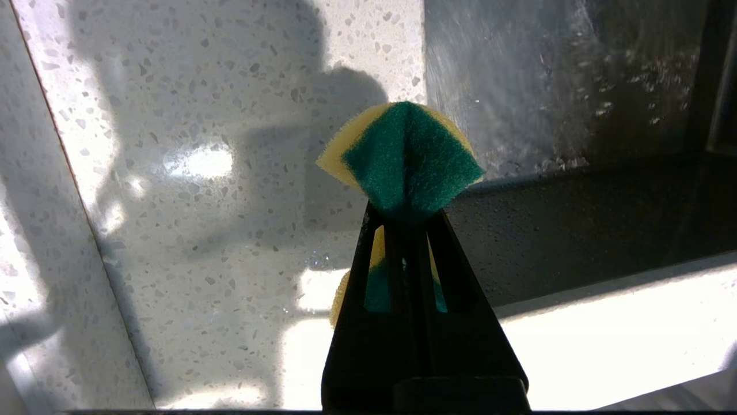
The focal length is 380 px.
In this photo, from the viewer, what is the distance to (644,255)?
28.5cm

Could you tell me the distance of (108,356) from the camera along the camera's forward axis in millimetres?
156

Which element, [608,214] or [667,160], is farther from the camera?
[667,160]

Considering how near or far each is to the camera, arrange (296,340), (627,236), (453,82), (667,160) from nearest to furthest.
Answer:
(296,340) → (627,236) → (453,82) → (667,160)

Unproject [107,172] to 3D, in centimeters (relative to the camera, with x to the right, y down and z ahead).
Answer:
(-10.7, -1.7, 15.5)

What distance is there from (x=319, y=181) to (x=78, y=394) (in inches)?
4.85

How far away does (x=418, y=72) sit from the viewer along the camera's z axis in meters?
0.171

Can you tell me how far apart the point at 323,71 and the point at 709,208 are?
401 mm

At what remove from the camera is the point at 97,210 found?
0.520 ft

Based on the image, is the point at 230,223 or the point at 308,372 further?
the point at 308,372

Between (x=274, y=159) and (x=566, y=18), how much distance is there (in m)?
0.401

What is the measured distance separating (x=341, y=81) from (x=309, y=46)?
19 millimetres

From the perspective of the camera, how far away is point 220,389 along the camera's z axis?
19.8 centimetres

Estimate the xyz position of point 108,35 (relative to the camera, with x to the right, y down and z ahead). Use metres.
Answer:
(-0.097, -0.067, 0.141)

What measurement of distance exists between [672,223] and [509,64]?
0.728ft

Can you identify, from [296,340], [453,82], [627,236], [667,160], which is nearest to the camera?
[296,340]

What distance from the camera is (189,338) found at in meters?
0.185

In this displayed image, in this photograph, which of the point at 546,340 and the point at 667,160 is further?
the point at 667,160

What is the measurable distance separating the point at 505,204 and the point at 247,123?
312 millimetres

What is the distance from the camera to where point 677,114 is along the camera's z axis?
1.561 feet

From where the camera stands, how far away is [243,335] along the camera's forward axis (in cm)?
19.1

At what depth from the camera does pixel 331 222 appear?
0.183 metres

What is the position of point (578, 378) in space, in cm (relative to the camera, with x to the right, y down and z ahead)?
(15.1, 11.7, 26.1)
